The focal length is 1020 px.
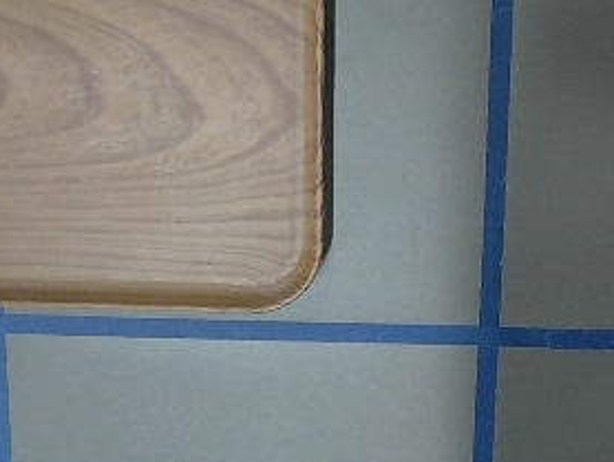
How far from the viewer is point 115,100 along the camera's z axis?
0.48m

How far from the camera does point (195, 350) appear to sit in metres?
0.52

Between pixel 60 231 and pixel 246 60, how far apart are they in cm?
12.3

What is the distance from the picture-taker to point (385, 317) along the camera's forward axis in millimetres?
503

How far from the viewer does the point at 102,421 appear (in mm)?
536

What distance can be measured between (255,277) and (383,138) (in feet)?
0.30

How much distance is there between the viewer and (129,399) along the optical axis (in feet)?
1.74

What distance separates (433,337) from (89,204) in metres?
0.18

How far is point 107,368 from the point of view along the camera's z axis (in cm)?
52.7

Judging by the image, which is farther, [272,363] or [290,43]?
[272,363]

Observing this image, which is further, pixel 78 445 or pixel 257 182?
pixel 78 445

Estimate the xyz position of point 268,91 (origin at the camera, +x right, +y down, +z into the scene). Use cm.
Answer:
(-1.8, -6.5, 47.5)

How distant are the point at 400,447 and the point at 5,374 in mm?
199

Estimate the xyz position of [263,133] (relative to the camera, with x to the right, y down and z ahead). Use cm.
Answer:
(-2.0, -4.6, 48.1)

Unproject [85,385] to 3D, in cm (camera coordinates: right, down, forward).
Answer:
(-10.9, 7.5, 53.1)

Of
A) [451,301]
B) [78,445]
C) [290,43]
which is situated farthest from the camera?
[78,445]

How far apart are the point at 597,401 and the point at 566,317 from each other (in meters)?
0.05

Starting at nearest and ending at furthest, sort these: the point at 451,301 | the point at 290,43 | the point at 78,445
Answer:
the point at 290,43, the point at 451,301, the point at 78,445

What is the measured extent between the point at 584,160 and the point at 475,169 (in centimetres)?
5.1

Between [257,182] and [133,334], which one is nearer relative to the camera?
[257,182]

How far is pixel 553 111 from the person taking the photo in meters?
0.46

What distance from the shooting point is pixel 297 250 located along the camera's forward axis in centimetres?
49.5

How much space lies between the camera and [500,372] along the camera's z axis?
19.87 inches
